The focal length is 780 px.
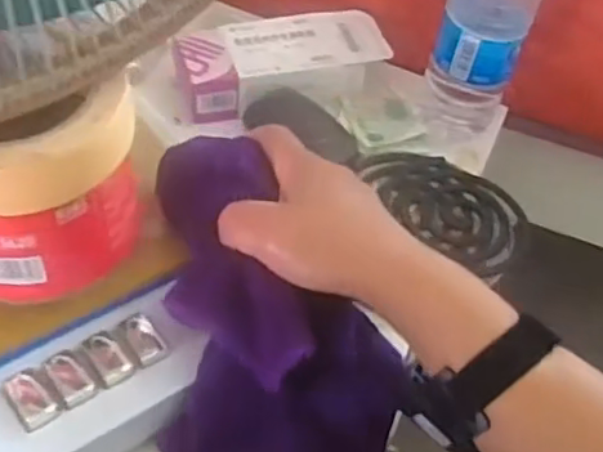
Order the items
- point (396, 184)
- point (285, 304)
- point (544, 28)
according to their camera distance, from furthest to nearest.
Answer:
point (544, 28)
point (396, 184)
point (285, 304)

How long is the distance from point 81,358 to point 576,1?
0.449 m

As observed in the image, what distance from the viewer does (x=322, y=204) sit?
38.8 centimetres

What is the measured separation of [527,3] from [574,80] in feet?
0.381

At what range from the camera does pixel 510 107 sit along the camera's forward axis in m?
0.665

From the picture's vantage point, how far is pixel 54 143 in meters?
0.319

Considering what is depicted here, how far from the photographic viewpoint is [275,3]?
28.47 inches

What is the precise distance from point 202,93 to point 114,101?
266 millimetres

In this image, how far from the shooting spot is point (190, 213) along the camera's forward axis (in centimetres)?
41.7

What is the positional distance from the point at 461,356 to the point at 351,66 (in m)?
0.322

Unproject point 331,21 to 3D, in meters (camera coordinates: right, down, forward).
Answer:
(0.026, -0.172, 0.655)

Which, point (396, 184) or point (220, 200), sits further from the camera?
point (396, 184)

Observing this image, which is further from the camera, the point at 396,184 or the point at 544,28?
the point at 544,28

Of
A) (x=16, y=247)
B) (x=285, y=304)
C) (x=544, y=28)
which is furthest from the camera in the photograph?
(x=544, y=28)

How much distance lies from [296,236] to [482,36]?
261 millimetres

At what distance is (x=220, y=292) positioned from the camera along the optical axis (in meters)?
0.410

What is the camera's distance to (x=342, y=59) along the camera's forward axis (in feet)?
2.070

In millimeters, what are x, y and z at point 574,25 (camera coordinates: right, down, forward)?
(217, -160, 609)

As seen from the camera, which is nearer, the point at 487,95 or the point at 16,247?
the point at 16,247

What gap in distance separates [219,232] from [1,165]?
0.129 meters

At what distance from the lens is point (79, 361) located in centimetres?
41.6

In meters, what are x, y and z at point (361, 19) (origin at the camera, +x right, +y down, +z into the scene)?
(0.051, -0.175, 0.661)

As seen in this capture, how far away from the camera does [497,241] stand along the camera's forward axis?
544 mm
